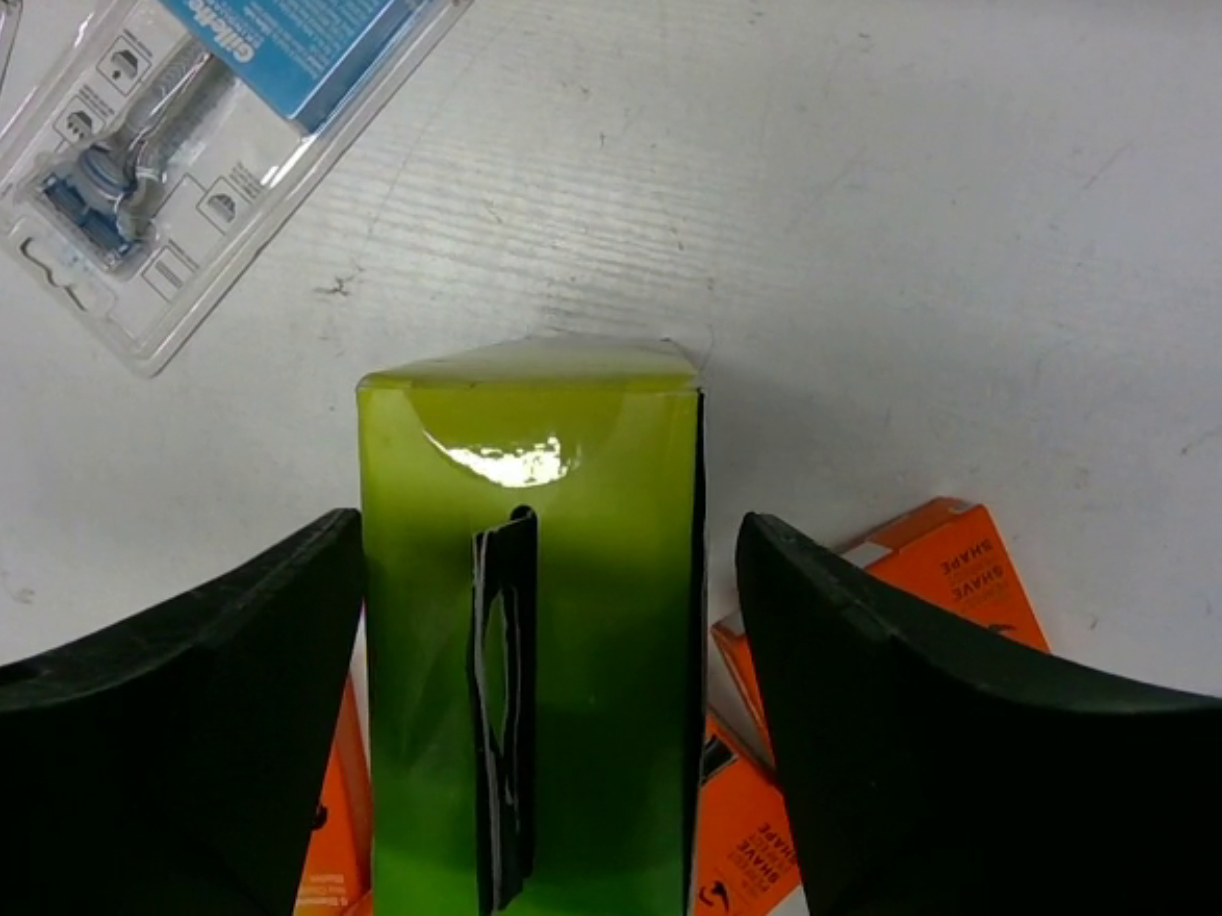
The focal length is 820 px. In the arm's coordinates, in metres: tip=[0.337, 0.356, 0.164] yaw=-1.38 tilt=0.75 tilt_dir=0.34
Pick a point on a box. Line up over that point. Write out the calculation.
Box: at (536, 479)
Spot straight below the gripper: (535, 516)
Error right in the image ~ 0.004 m
Error up in the image ~ 0.012 m
Image right, in the arm's axes = (cos(yaw), sin(yaw)) = (cos(-1.38), sin(-1.38)) = (0.190, -0.982)
Image up, in the arm's axes = (-sin(yaw), cos(yaw)) = (0.982, 0.190)
Move = error right * image right + error up * image up = 0.004 * (0.190, -0.982) + 0.012 * (0.982, 0.190) = (0.013, -0.002) m
Goal = tip + move = (0.337, 0.356) + (0.013, -0.002) = (0.350, 0.354) m
Length of the move = sqrt(0.013**2 + (-0.002)**2) = 0.013 m
Already lined up (within 0.02 m)? 0.013 < 0.02, so yes
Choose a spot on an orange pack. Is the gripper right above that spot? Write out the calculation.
Orange pack: at (336, 875)
Spot straight below the gripper: (535, 516)
Error right in the image ~ -0.096 m
Error up in the image ~ -0.178 m
Image right, in the arm's axes = (cos(yaw), sin(yaw)) = (cos(-1.38), sin(-1.38)) = (0.190, -0.982)
Image up, in the arm's axes = (-sin(yaw), cos(yaw)) = (0.982, 0.190)
Move = error right * image right + error up * image up = -0.096 * (0.190, -0.982) + (-0.178) * (0.982, 0.190) = (-0.193, 0.060) m
Goal = tip + move = (0.337, 0.356) + (-0.193, 0.060) = (0.144, 0.416) m
Length of the move = sqrt((-0.193)**2 + 0.060**2) = 0.202 m
Lined up (within 0.02 m)? 0.202 >= 0.02, so no
